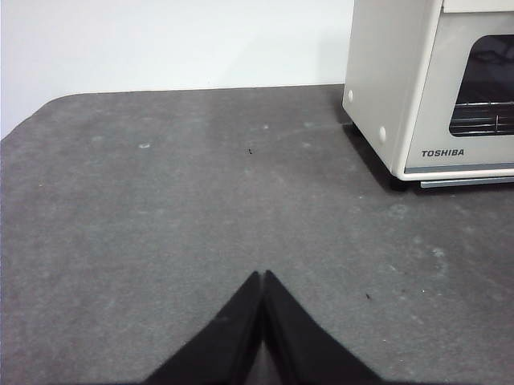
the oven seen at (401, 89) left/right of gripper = right
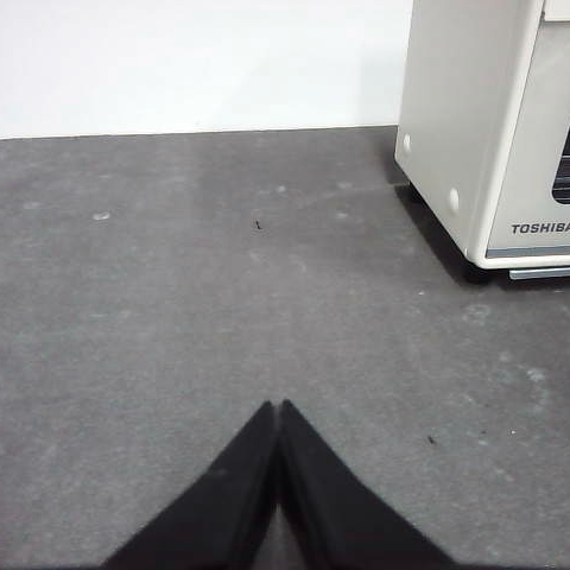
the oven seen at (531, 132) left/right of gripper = right
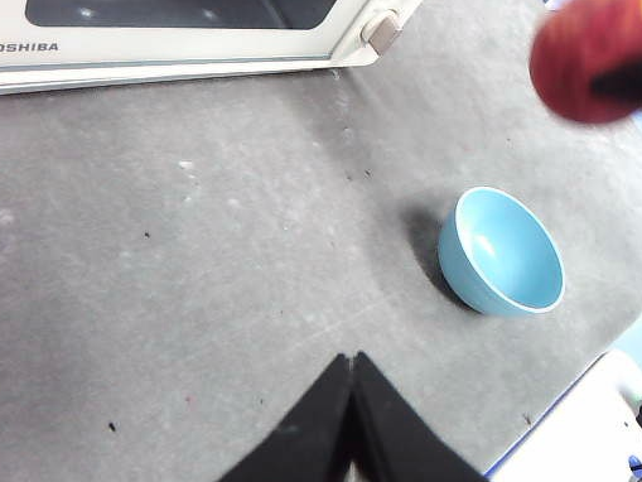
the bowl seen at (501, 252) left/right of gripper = right
